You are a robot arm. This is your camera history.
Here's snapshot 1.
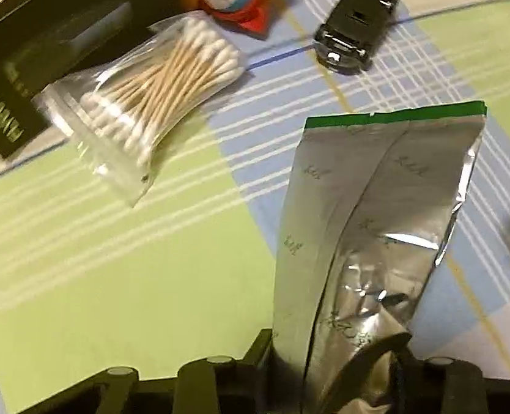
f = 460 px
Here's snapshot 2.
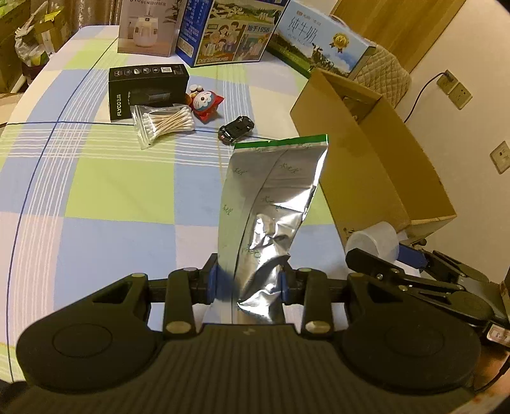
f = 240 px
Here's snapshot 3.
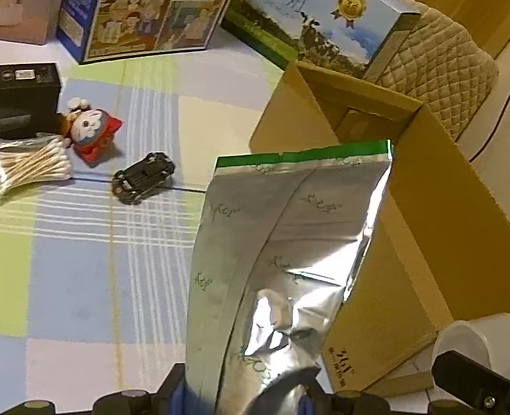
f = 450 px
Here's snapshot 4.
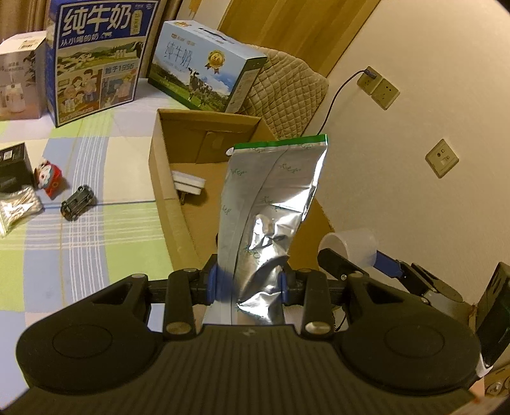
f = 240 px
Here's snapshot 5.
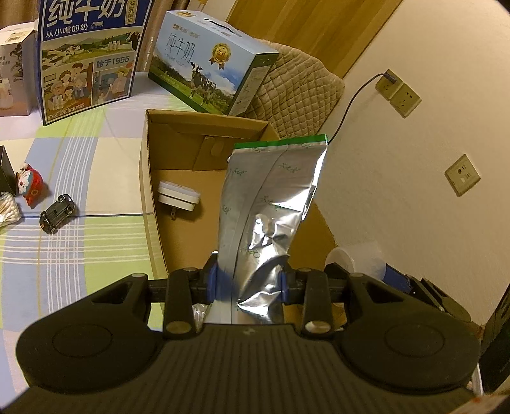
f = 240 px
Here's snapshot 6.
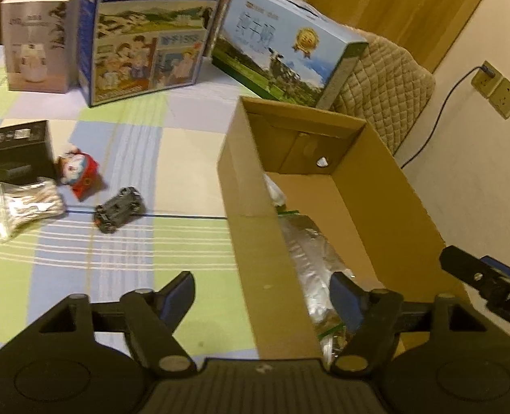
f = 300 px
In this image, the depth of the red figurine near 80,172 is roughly 12.6 inches.
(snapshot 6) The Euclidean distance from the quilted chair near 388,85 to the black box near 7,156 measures 34.3 inches.
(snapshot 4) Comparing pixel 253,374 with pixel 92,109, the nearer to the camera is pixel 253,374.
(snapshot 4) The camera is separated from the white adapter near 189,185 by 15.2 inches.
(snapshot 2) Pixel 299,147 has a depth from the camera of 4.9 inches.
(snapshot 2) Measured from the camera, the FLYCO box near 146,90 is 12.3 inches away.
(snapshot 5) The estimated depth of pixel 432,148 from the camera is 20.8 inches.
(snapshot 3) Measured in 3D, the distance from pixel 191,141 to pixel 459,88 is 28.7 inches.
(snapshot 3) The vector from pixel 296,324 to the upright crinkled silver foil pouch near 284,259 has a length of 0.7 inches.
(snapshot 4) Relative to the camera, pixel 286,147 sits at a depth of 5.0 inches.
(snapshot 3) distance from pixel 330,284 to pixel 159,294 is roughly 10.5 inches
